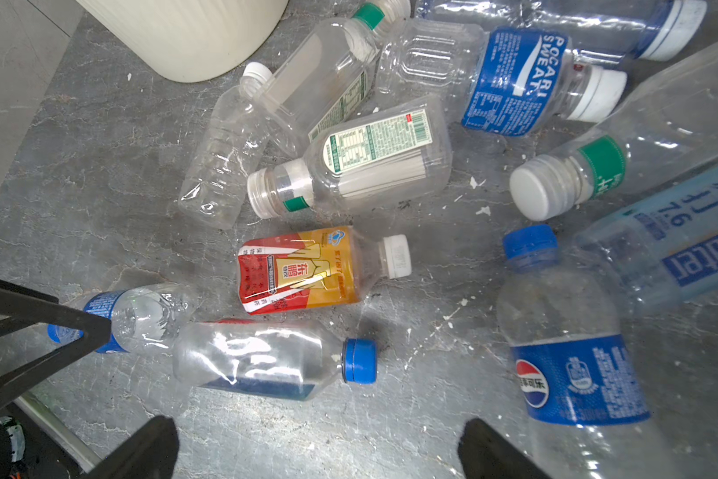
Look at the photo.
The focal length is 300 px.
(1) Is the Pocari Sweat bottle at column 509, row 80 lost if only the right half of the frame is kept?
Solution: No
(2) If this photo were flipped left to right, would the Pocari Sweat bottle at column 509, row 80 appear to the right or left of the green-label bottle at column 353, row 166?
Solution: Left
